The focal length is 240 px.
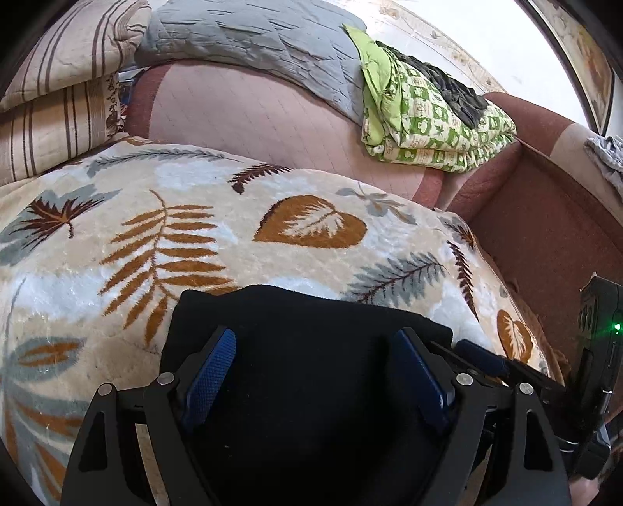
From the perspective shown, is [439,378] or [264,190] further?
[264,190]

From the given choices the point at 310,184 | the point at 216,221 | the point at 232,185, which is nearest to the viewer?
the point at 216,221

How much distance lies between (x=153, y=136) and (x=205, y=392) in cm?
51.3

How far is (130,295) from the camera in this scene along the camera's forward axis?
5.15 inches

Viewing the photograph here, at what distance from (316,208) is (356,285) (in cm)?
13.7

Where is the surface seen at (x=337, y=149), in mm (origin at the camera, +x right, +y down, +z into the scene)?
(46, -240, 450)

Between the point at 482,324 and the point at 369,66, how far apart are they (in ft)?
1.66

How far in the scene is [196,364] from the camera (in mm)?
77

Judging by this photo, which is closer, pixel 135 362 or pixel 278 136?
pixel 135 362

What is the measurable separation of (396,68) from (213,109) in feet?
1.25

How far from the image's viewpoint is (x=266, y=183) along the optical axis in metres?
0.33

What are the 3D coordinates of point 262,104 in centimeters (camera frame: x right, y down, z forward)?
(-10.2, -31.4, 37.9)

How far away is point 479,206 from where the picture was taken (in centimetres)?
59.2

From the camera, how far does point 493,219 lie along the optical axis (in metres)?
0.55

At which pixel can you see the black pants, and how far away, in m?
[312, 334], 0.124 m

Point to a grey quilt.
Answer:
(253, 34)

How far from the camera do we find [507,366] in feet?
0.47

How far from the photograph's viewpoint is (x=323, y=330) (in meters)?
0.13

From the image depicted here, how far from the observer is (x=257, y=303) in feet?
0.41
